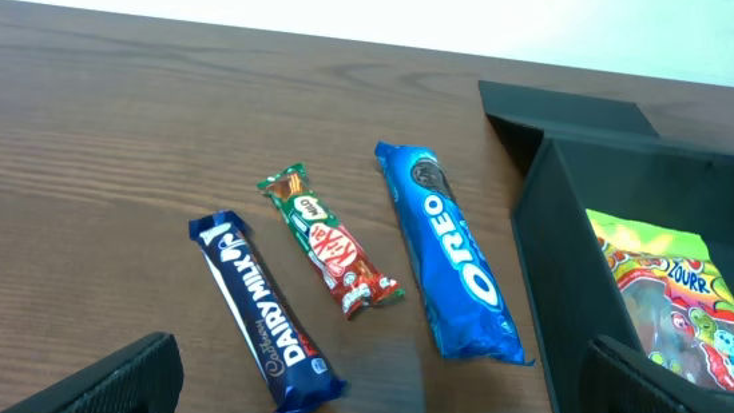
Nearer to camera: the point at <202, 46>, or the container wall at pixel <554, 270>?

container wall at pixel <554, 270>

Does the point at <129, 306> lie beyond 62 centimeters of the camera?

Nope.

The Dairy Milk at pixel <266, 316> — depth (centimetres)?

23.3

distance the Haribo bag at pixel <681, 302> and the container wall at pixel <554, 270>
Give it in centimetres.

9.7

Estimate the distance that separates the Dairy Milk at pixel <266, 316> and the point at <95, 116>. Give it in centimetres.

28.7

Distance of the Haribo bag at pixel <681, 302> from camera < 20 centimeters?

Nope.

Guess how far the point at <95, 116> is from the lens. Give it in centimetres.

39.5

